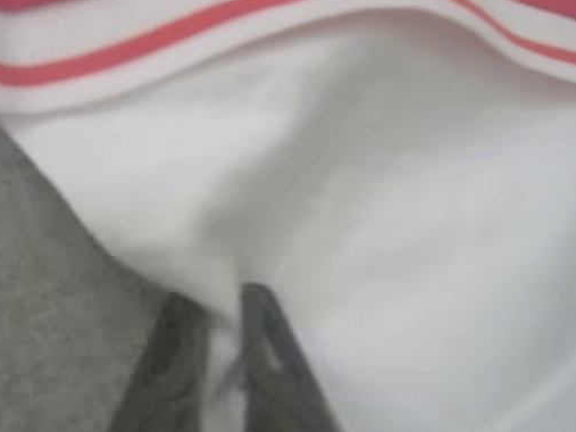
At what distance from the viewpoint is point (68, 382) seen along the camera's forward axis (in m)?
0.082

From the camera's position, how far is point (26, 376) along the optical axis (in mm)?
79

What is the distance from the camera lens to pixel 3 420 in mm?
76

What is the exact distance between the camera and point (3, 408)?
0.252 feet

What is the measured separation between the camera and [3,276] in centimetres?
8.2

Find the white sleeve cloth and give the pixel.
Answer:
[402,250]

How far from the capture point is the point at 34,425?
3.08 inches

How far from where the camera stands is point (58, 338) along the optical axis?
0.083m
